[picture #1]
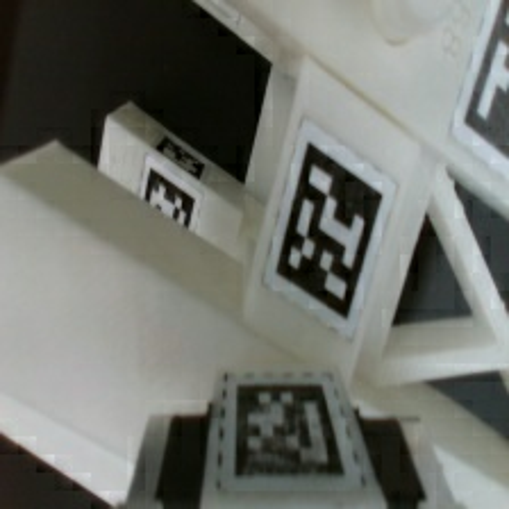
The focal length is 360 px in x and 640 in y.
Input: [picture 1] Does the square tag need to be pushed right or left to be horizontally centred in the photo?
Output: Left
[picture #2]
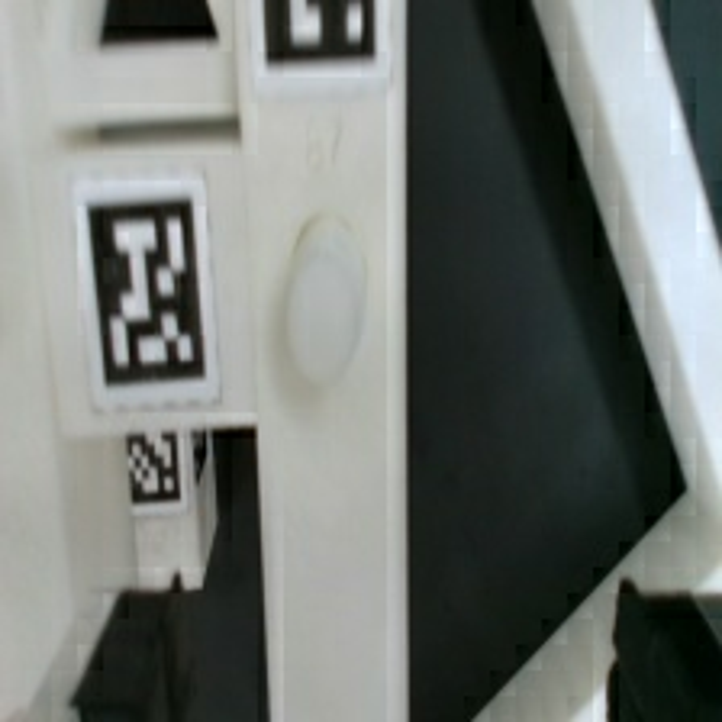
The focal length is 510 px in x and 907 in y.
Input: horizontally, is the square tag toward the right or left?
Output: Left
